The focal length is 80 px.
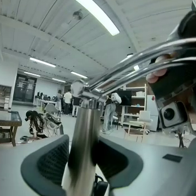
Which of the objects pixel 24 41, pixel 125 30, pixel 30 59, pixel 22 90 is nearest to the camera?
pixel 125 30

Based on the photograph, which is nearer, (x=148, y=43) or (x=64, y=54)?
(x=148, y=43)

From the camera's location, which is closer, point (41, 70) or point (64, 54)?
point (64, 54)

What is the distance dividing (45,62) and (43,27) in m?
1.61

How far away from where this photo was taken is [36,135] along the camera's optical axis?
1.21 meters

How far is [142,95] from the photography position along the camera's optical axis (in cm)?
355.0

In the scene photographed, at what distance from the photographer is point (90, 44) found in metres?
2.44

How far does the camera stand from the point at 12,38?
145.0cm

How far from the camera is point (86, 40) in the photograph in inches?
87.20

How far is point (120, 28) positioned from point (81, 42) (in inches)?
49.67

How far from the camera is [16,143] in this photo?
97.2 centimetres

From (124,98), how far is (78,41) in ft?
9.91

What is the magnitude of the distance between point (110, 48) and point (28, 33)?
8.820ft

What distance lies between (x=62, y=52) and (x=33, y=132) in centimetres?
292.5

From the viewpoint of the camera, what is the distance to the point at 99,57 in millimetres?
3243

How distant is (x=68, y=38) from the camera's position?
6.828ft

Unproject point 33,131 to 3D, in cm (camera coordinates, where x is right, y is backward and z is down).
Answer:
(-113.8, -118.8, 65.9)

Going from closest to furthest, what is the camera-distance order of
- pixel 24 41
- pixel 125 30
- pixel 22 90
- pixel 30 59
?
pixel 125 30, pixel 24 41, pixel 30 59, pixel 22 90

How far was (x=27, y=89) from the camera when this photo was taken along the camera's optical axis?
11.454 ft

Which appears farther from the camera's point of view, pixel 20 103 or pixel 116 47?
pixel 20 103

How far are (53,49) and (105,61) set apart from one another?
7.462 feet

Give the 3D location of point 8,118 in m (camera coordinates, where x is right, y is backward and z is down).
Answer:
(-1.100, -0.664, 0.288)

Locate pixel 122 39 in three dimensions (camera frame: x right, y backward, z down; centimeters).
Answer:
(79.2, -215.4, -167.1)
